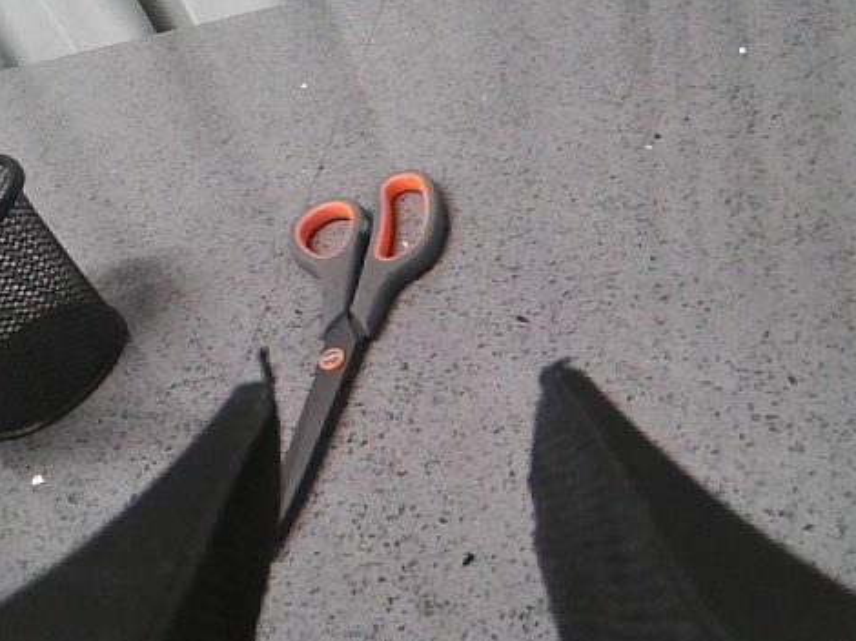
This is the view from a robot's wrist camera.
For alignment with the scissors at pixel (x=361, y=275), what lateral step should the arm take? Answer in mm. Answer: Left: 19 millimetres.
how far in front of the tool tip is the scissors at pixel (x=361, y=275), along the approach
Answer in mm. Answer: Around 256 millimetres.
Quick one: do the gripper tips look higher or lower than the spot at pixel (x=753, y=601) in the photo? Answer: Higher.
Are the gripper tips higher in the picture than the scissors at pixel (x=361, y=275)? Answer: No.
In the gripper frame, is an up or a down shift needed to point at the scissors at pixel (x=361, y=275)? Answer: Down.
